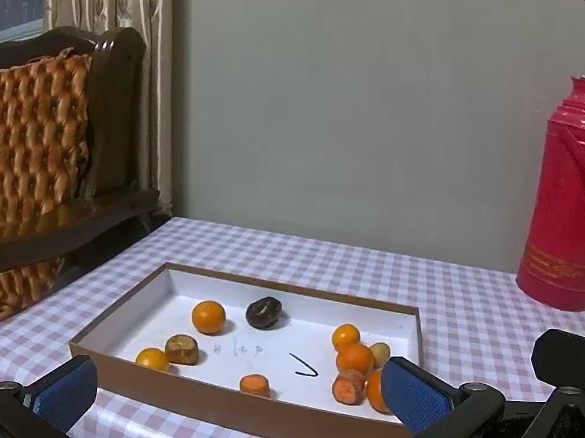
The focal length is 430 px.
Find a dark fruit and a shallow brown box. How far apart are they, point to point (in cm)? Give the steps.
Dark fruit: pixel (261, 314), depth ≈ 49.2 cm
Shallow brown box: pixel (293, 352), depth ≈ 45.8 cm
Difference across the image ≈ 5.0 cm
Depth difference = 49.2 − 45.8 = 3.4 cm
Total distance = √(difference across the image² + depth difference²) = √(5.0² + 3.4²) = 6.0 cm
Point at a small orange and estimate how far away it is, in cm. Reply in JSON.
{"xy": [354, 355], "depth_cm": 40.6}
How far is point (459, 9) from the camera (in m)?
0.592
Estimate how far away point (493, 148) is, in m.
0.649
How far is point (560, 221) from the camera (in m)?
0.524
